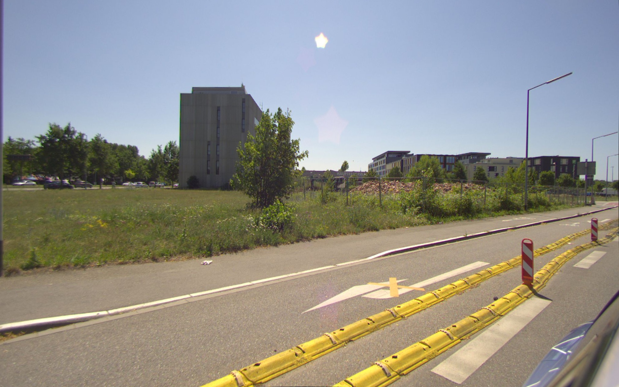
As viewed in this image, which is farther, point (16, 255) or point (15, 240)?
point (15, 240)

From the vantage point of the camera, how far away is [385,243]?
27.8 feet

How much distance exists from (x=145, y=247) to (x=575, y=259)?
9.41 meters

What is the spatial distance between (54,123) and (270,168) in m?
54.0

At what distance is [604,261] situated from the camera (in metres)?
6.88

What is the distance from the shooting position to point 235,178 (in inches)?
625

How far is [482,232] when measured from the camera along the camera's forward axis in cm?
1122

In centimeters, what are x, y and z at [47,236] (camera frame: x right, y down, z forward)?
(-581, 100, 722)

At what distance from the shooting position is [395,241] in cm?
893

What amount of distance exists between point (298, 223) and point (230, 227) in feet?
7.39

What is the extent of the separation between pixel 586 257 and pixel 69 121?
63.9 metres

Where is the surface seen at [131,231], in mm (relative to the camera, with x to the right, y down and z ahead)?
(-4791, 1105, 8823)

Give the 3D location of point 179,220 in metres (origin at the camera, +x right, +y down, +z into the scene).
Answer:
(-4.39, 1.01, 11.13)

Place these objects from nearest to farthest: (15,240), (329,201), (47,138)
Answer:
(15,240) → (329,201) → (47,138)

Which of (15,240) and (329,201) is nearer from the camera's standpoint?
(15,240)

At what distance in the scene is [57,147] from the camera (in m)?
50.6

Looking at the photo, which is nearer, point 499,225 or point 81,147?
point 499,225

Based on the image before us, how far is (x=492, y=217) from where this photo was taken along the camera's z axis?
1692 centimetres

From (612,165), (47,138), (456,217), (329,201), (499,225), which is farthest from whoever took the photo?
(612,165)

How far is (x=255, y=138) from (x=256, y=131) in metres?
1.18

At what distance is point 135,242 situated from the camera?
6.99m

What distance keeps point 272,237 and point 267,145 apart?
319 inches

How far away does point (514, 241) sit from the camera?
32.1ft
